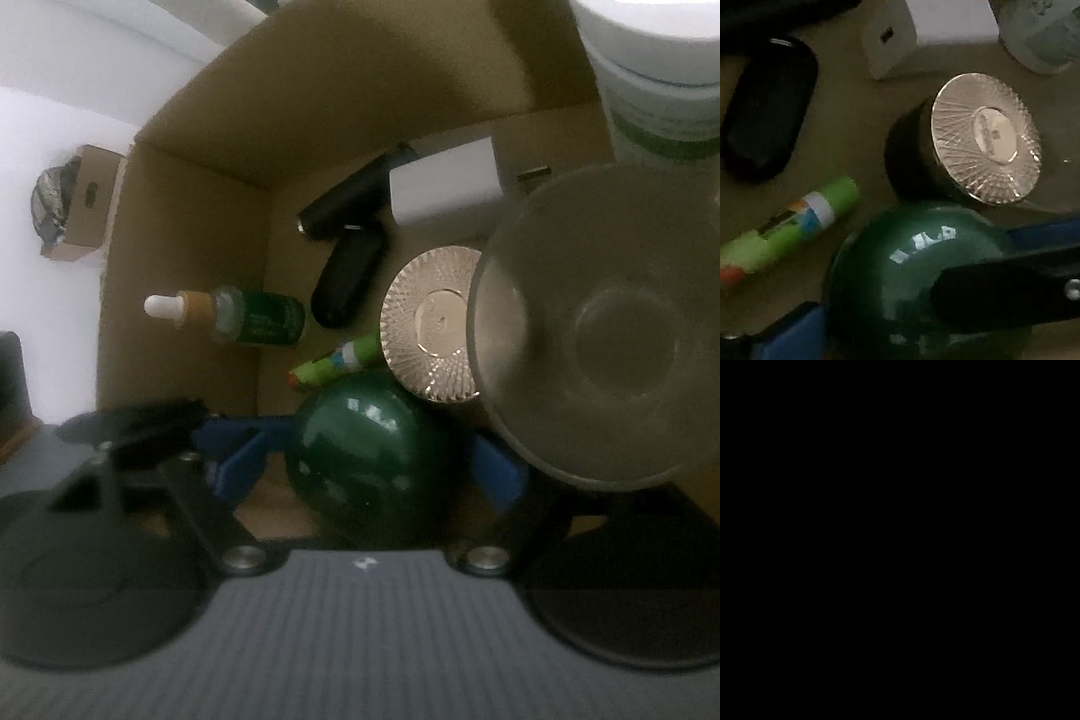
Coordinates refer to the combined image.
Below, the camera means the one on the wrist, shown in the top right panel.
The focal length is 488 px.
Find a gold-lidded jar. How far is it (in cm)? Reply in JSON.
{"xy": [984, 136], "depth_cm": 20.9}
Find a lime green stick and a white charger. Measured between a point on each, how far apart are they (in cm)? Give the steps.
Lime green stick: pixel (787, 236), depth ≈ 18.4 cm
White charger: pixel (930, 39), depth ≈ 21.1 cm
Difference in the image plane ≈ 10.3 cm
Depth difference = 21.1 − 18.4 = 2.7 cm
Distance = √(difference in the image plane² + depth difference²) = √(10.3² + 2.7²) = 10.6 cm
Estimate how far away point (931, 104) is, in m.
0.206
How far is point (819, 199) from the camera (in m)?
0.194
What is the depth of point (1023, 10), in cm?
28.3
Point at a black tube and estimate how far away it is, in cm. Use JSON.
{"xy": [780, 8], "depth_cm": 19.4}
